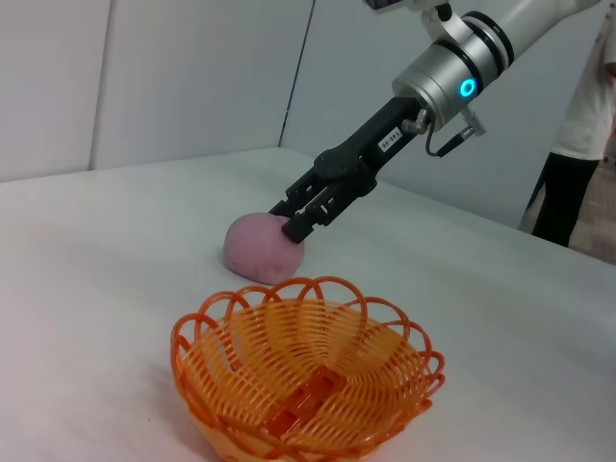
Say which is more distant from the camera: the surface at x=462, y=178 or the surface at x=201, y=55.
the surface at x=462, y=178
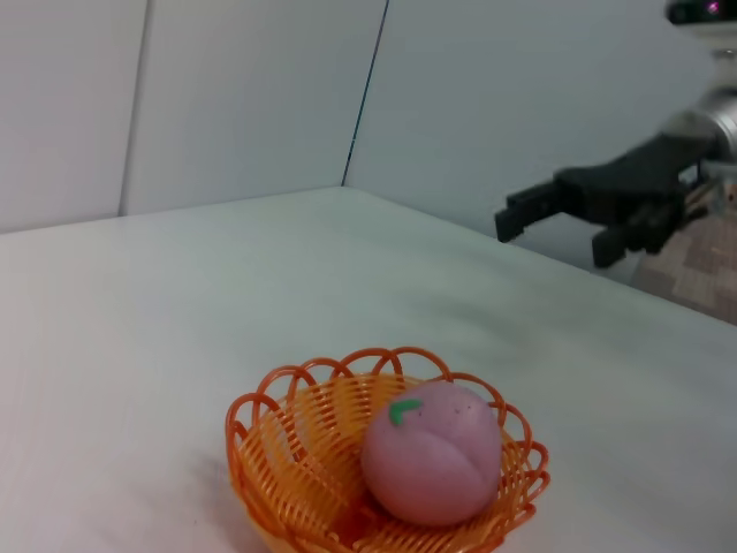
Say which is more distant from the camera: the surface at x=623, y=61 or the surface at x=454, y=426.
the surface at x=623, y=61
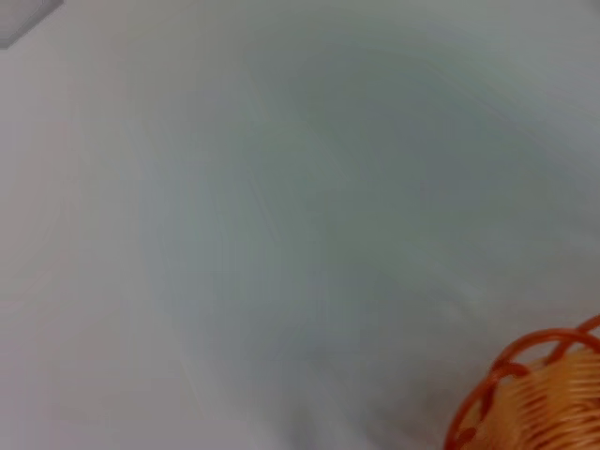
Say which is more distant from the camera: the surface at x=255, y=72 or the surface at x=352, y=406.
the surface at x=255, y=72
